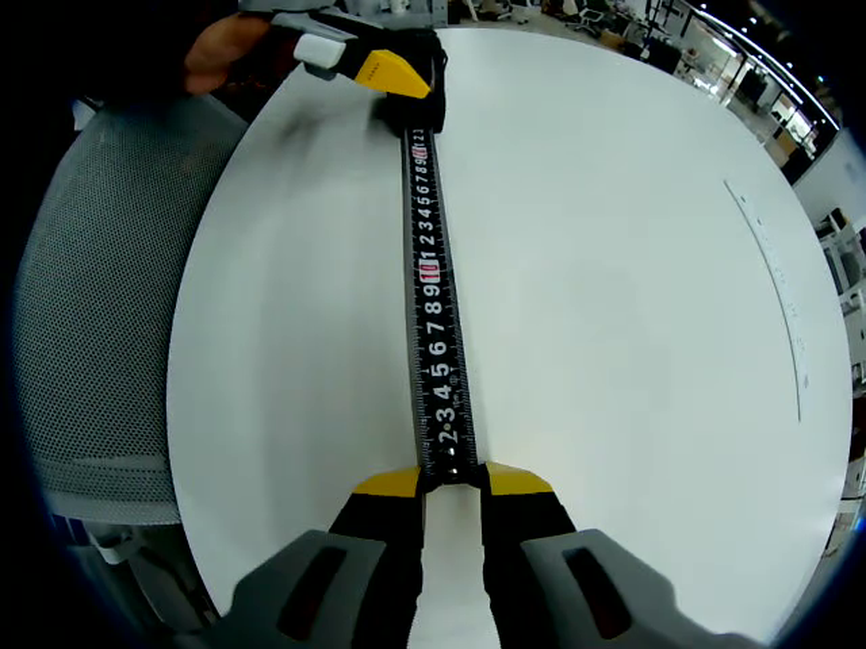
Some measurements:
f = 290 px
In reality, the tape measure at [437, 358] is 22 mm wide.
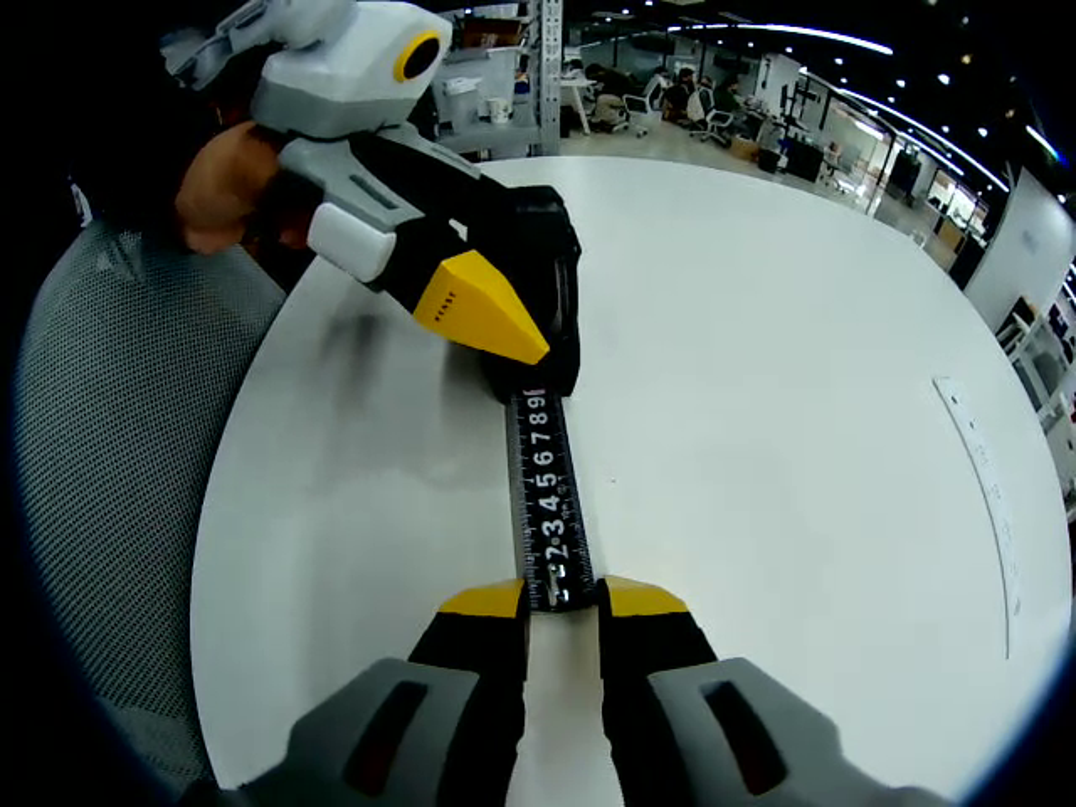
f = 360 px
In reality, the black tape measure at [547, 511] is 24 mm wide.
